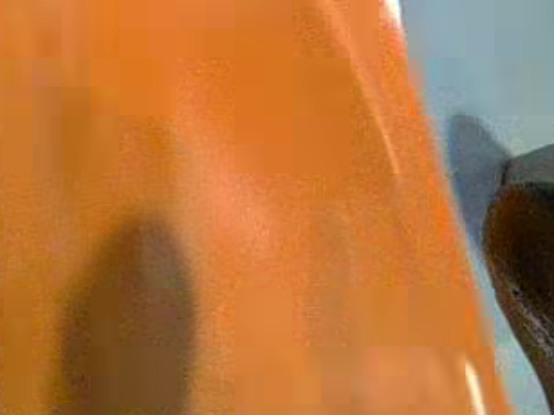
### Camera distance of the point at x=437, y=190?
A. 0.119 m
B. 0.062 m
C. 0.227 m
C

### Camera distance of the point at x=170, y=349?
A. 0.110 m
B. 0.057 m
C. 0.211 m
A

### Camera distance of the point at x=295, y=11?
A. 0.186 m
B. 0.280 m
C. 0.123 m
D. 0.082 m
A

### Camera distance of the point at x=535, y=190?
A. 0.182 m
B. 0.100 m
B

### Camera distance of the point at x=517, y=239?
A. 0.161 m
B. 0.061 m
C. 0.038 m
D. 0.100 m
D

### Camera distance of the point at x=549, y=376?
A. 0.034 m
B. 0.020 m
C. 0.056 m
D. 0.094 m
D

